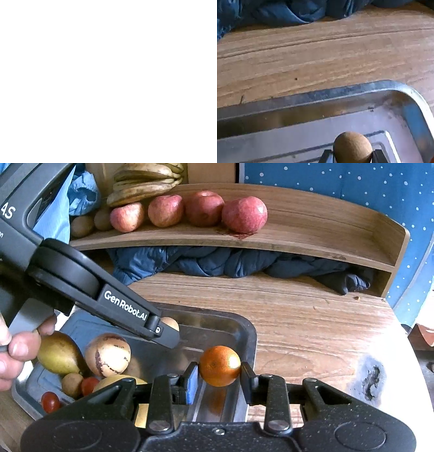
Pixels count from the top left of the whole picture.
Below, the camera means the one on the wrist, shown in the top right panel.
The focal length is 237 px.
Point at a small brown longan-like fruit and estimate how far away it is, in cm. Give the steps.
Position in the image: (352, 152)
Edges: (333, 152), (372, 152)
Apparent span = 372 − 333 = 39 px
Physical span ≈ 2.2 cm
Distance from the camera = focal length × physical span ÷ apparent span = 237 × 2.2 ÷ 39 = 13.4 cm
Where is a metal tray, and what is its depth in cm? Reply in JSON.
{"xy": [273, 110], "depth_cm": 17.4}
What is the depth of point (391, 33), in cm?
27.5
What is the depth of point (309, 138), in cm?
18.5
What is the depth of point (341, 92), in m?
0.20
